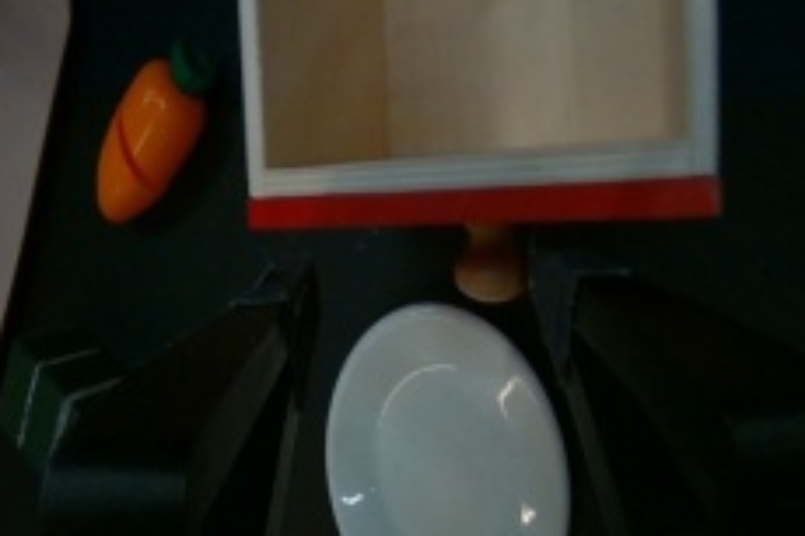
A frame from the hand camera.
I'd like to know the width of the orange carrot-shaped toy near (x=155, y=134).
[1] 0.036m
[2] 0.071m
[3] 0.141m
1
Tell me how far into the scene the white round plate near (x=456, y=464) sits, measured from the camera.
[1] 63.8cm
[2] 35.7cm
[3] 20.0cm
3
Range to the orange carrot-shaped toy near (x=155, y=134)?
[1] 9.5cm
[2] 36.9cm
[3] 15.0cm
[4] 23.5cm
4
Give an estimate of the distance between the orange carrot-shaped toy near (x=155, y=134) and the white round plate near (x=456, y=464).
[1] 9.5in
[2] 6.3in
2
